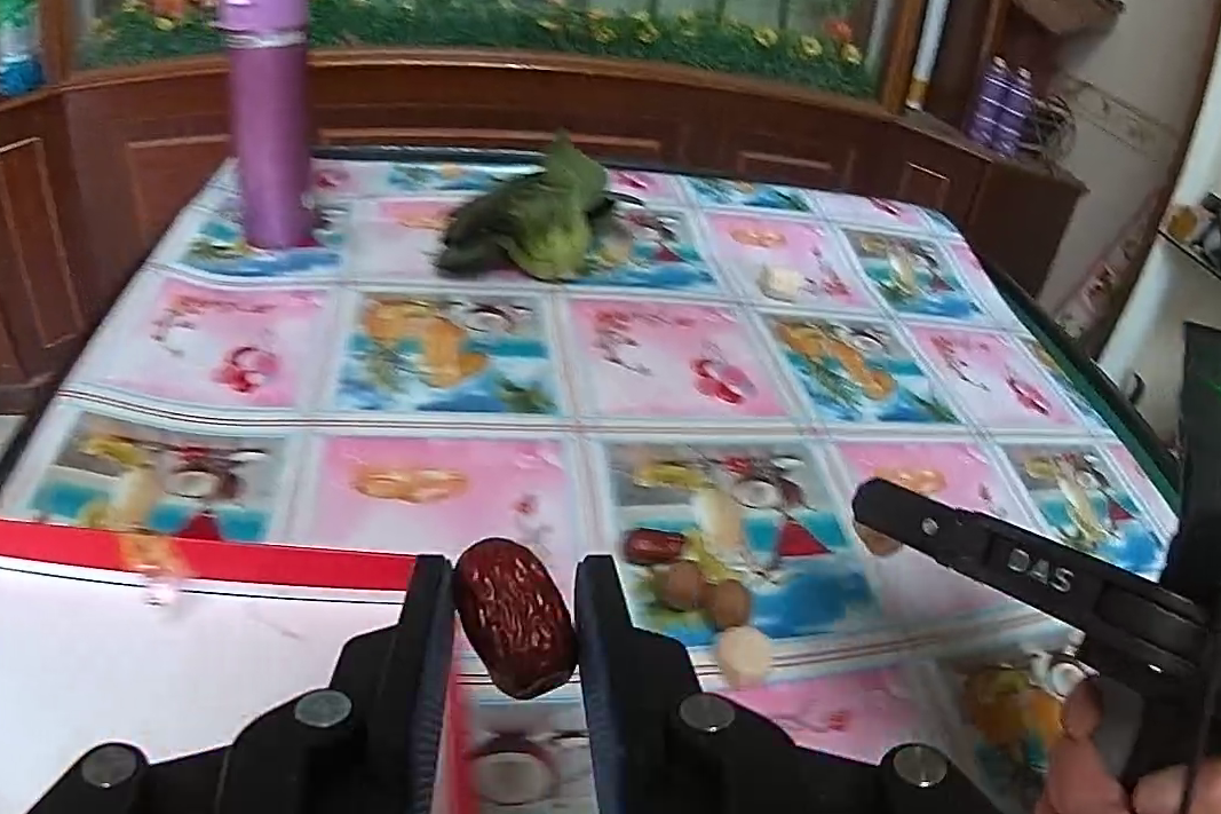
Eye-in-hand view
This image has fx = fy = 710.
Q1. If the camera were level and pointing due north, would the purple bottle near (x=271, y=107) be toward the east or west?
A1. west

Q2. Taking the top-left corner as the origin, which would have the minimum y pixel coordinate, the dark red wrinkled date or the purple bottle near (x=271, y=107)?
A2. the purple bottle

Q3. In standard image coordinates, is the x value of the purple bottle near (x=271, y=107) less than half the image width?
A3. yes

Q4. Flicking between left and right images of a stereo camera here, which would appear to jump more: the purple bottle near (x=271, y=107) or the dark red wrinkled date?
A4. the dark red wrinkled date

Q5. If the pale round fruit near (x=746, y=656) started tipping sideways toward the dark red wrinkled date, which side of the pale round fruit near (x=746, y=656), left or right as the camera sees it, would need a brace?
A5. left

